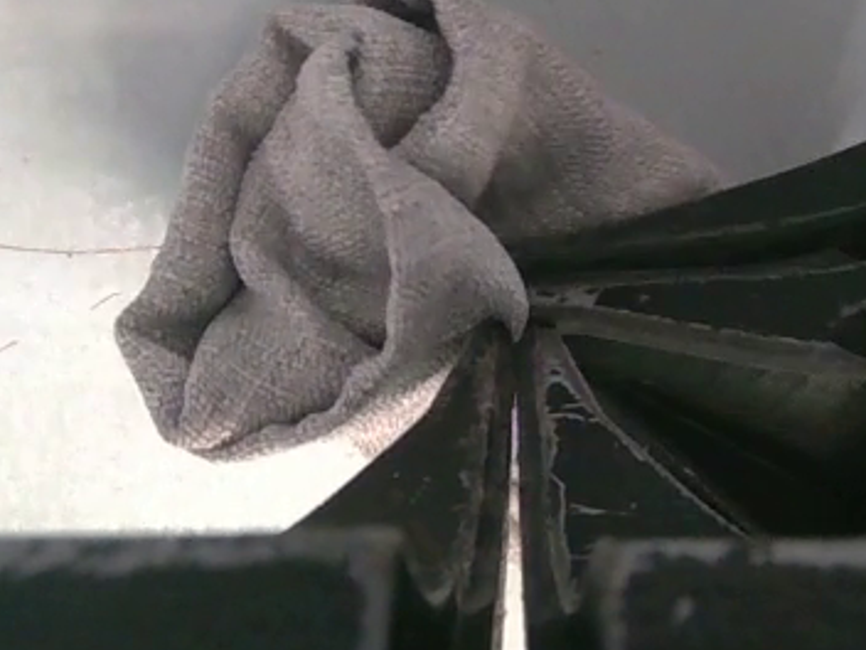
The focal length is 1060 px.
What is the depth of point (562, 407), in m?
0.107
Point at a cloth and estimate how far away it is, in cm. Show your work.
Position in the image: (407, 141)
Endpoints: (139, 378), (558, 52)
Span in the image = √((558 − 139)² + (378 − 52)²) = 531 px
True span ≈ 7.2 cm
Depth = focal length × true span ÷ span in the image = 1060 × 7.2 ÷ 531 = 14.4 cm
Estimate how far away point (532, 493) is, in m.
0.086
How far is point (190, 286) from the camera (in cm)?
14.1
